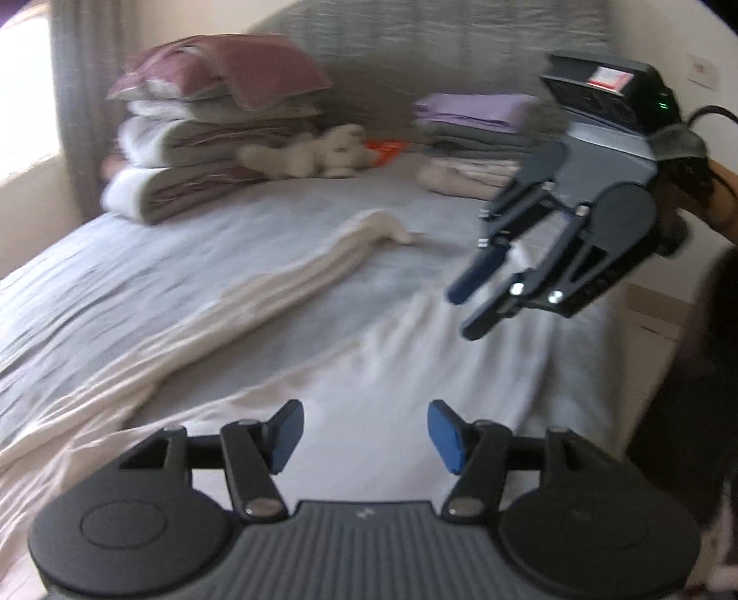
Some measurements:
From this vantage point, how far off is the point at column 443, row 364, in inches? Depth: 9.4 in.
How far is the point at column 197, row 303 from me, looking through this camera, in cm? That's 36.2 cm.
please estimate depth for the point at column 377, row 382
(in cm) About 23.1 cm from the camera.
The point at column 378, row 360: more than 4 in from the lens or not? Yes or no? Yes.
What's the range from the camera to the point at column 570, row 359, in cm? The point at column 570, row 359 sits about 22.2 cm away.
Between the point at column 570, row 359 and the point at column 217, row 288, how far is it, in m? 0.372 m or so.
